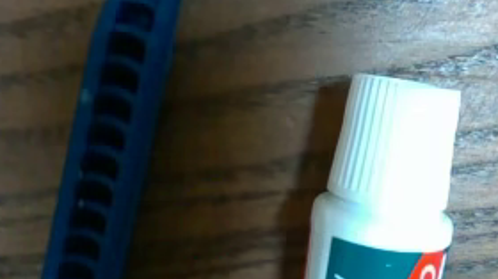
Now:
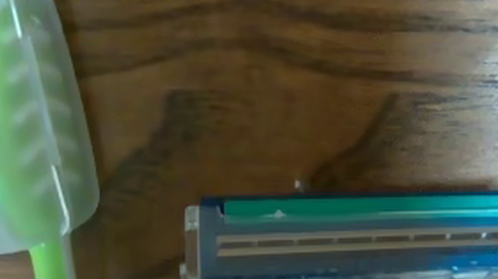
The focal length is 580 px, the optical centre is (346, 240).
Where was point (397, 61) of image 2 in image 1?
out of view
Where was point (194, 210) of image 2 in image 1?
out of view
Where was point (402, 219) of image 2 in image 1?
out of view
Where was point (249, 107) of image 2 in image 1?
out of view
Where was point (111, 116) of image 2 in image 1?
out of view
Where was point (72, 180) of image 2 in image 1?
out of view
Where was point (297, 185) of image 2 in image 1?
out of view
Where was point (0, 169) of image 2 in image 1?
out of view
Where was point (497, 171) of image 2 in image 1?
out of view
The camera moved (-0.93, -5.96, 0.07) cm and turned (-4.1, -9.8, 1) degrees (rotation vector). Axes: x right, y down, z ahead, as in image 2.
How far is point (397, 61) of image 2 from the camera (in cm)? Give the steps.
Match in image 1: out of view, so can't triangulate
Depth: about 7.7 cm
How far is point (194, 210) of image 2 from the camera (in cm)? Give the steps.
Match in image 1: out of view, so can't triangulate
Depth: about 7.7 cm
